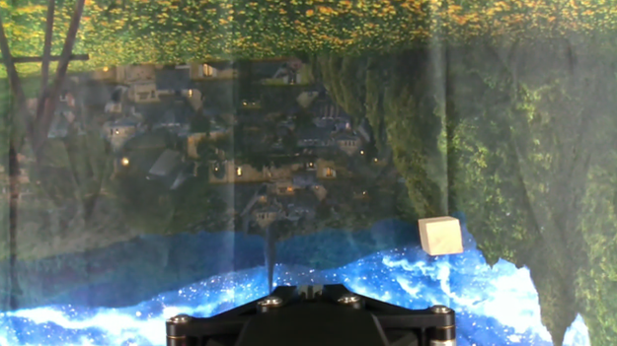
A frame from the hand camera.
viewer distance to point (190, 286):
42.4 cm.
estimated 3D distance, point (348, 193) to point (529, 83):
19.9 cm.
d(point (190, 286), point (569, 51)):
42.1 cm.
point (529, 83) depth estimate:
42.0 cm.
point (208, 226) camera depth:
42.4 cm.
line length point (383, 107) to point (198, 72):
17.7 cm.
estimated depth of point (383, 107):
42.1 cm.
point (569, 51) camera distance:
41.9 cm.
